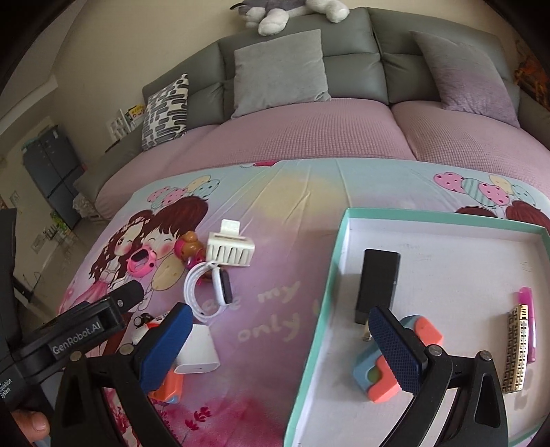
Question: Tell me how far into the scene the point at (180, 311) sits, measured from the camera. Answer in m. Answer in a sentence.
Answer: In this image, the depth of the point at (180, 311) is roughly 0.095 m.

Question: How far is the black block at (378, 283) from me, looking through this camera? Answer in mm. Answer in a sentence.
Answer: The black block at (378, 283) lies at roughly 138 mm from the camera.

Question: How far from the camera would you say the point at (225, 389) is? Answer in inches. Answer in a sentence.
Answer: Looking through the camera, the point at (225, 389) is about 6.0 in away.

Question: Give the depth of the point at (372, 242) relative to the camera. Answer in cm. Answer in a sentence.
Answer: The depth of the point at (372, 242) is 20.6 cm.

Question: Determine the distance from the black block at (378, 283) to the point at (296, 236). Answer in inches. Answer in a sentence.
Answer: As the crow flies, the black block at (378, 283) to the point at (296, 236) is 4.9 in.

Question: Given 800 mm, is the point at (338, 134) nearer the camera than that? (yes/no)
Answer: Yes

